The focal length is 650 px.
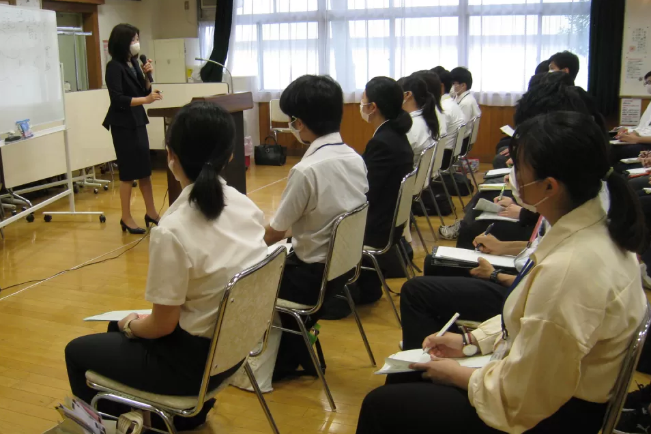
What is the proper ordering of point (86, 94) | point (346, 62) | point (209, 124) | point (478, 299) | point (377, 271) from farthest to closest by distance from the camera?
point (346, 62) > point (86, 94) > point (377, 271) > point (478, 299) > point (209, 124)

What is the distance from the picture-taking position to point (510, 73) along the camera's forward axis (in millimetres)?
7762

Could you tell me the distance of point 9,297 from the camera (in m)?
3.71

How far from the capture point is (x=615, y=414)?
1407 millimetres

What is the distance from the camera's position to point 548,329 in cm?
134

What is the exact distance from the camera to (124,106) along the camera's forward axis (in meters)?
4.67

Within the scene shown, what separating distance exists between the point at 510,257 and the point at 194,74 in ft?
22.7

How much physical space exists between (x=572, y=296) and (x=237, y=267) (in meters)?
0.89

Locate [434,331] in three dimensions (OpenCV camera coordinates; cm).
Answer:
(38, 40, 227)

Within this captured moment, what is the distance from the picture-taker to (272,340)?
2.64 m

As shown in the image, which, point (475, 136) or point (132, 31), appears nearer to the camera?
point (132, 31)

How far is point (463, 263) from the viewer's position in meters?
2.49

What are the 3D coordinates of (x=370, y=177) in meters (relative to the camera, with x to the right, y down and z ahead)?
(0.21, -0.19, 3.12)

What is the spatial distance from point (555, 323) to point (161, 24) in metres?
8.53

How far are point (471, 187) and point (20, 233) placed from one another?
4103 mm

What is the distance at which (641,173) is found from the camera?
456 cm

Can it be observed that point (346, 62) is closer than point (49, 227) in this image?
No

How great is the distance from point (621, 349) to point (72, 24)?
302 inches

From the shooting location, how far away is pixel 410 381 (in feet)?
5.63

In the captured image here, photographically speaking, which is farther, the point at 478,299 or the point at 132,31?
the point at 132,31

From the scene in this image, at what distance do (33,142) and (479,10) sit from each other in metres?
5.16

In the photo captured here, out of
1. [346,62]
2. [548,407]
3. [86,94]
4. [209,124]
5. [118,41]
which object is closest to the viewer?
[548,407]

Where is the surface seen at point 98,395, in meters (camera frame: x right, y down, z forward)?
(-0.65, 0.51, 1.85)
